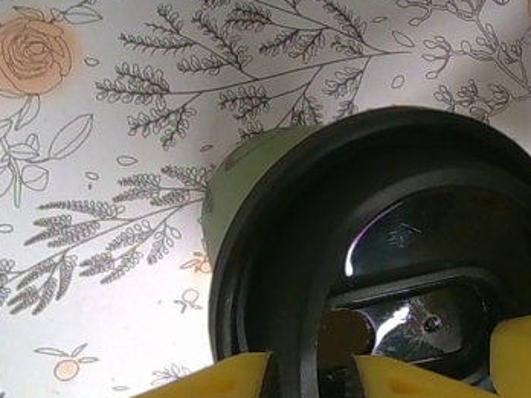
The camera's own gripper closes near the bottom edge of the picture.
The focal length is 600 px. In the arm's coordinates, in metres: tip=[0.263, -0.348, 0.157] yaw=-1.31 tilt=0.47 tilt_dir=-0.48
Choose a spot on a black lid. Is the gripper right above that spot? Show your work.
Black lid: pixel (397, 256)
Going straight down, the gripper lands at: (274, 328)
Error right in the picture ~ 0.027 m
Error up in the picture ~ 0.011 m
Picture right, in the arm's axes = (cos(yaw), sin(yaw)) = (cos(-1.31), sin(-1.31)) = (0.258, -0.966)
Picture up, in the arm's axes = (-sin(yaw), cos(yaw)) = (0.966, 0.258)
Move = error right * picture right + error up * picture up = 0.027 * (0.258, -0.966) + 0.011 * (0.966, 0.258) = (0.018, -0.023) m
Goal = tip + move = (0.263, -0.348) + (0.018, -0.023) = (0.281, -0.371) m
Distance to move = sqrt(0.018**2 + (-0.023)**2) = 0.029 m
Lined up (within 0.02 m)? 0.029 >= 0.02, so no
